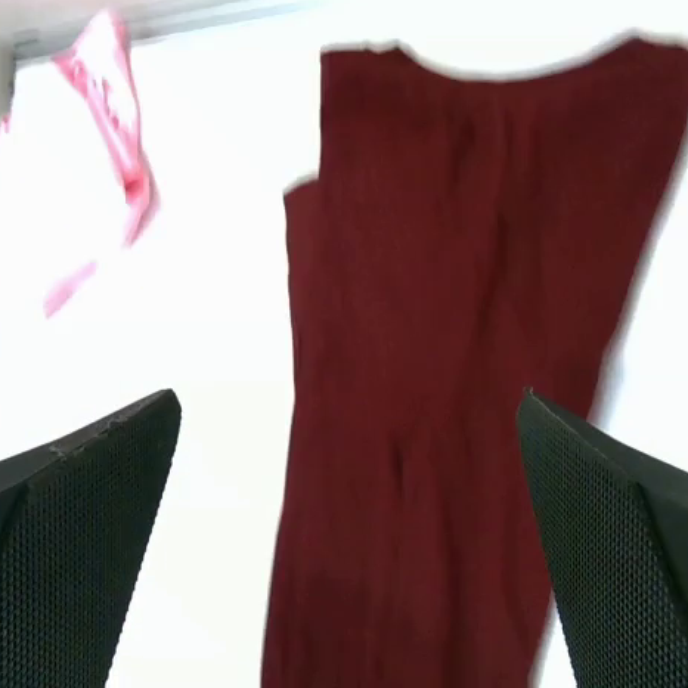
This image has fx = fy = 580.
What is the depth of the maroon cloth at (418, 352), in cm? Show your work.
Physical span ≈ 20.8 cm
Opposite edges: (293, 320), (592, 397)
Span in the image = √((592 - 293)² + (397 - 320)²) = 309 px
Depth = focal length × physical span / span in the image = 580 × 20.8 / 309 = 39.0 cm
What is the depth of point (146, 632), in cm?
49.6
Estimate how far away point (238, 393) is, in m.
0.45
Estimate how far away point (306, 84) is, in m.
0.43
